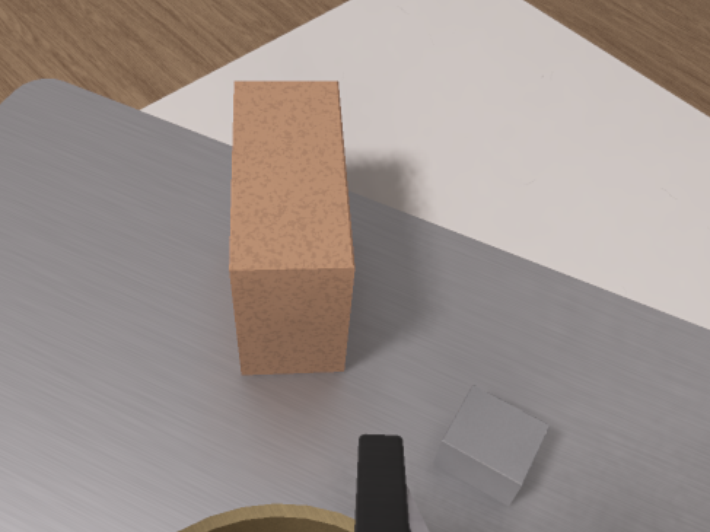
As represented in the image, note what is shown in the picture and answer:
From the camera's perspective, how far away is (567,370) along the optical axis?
0.32m

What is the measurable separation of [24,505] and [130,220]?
0.424ft

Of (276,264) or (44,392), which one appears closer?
(276,264)

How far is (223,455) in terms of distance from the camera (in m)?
0.29

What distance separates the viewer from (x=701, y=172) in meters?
0.39

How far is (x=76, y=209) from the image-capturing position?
1.163ft

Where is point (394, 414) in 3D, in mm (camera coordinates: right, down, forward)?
(15, 57, 305)

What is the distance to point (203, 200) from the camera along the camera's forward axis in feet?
1.19

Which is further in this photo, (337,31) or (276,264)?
(337,31)

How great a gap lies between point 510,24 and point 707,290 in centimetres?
19.4

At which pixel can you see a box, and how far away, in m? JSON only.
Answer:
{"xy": [290, 228], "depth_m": 0.263}

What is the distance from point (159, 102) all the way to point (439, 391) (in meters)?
0.20

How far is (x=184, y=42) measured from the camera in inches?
64.05

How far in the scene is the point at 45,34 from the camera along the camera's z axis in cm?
161.6

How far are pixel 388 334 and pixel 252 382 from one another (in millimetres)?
59

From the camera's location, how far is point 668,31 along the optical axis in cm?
175.2

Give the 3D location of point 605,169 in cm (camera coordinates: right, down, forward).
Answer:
(12.4, -4.8, 38.9)
